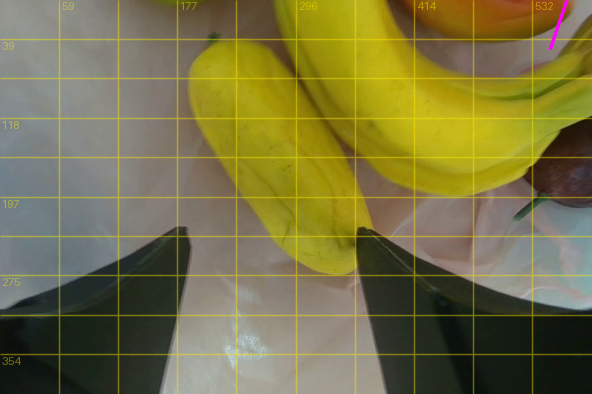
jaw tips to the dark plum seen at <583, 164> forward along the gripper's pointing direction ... 3 centimeters
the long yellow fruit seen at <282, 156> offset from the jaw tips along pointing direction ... 2 centimeters
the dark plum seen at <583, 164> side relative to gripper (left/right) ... Right
